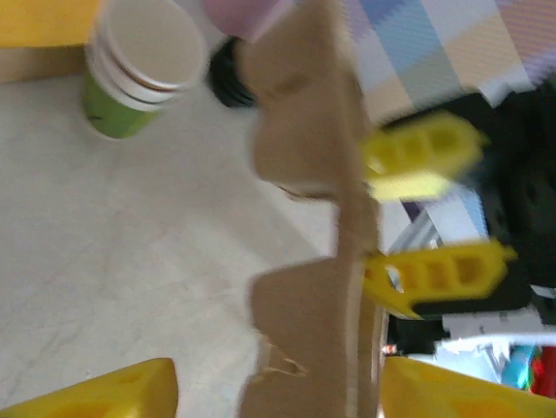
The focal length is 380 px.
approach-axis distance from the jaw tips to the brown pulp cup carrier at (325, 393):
1 cm
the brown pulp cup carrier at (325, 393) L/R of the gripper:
right
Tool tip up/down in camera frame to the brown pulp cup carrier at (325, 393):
down
